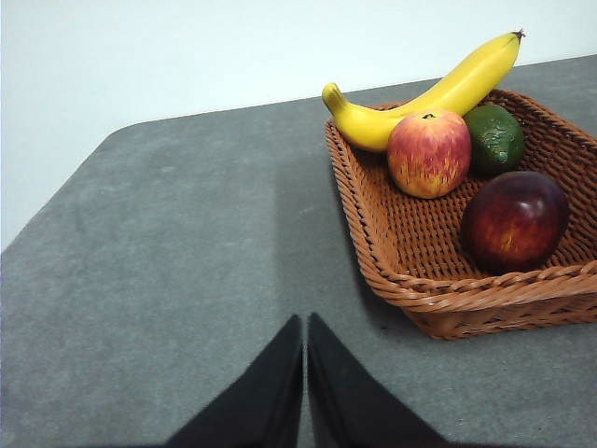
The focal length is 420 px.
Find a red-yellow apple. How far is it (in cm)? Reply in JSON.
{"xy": [428, 154], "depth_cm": 34.1}
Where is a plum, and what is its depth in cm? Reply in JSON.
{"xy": [515, 221], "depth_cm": 25.6}
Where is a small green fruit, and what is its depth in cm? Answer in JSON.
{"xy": [494, 139], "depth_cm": 36.2}
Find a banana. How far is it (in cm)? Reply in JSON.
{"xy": [438, 93], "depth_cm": 40.5}
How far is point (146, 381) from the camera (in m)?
0.263
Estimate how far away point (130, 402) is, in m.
0.251
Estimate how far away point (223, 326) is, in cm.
29.3
